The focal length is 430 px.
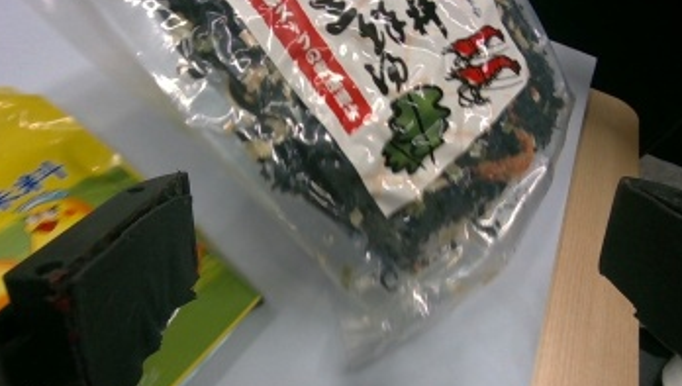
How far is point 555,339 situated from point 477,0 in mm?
168

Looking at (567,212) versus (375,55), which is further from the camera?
(567,212)

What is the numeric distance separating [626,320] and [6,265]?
0.939 ft

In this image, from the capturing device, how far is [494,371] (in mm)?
179

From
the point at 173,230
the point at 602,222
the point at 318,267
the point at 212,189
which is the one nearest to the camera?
the point at 173,230

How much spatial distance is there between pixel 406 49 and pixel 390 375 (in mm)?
129

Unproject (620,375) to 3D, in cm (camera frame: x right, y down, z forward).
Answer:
(13.6, 8.9, 20.4)

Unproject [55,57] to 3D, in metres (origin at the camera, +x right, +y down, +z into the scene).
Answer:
(-0.186, -0.088, 0.280)

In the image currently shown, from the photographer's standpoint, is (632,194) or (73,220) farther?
(73,220)

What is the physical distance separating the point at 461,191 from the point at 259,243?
0.10 metres

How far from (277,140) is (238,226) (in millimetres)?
81

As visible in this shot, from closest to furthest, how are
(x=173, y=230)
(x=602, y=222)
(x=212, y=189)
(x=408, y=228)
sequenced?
1. (x=173, y=230)
2. (x=408, y=228)
3. (x=212, y=189)
4. (x=602, y=222)

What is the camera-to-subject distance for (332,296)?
7.60 inches

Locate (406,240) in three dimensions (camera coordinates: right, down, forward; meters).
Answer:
(0.026, 0.018, 0.165)

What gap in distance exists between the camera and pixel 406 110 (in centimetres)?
15.9

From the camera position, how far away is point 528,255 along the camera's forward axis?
221mm

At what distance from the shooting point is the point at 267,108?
0.14 meters

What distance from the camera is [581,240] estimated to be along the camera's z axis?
0.26m

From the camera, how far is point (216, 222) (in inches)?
8.32

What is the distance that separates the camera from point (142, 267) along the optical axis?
0.07 m

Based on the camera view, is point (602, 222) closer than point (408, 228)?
No

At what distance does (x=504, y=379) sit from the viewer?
0.584 ft

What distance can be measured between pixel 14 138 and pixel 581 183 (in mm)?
336
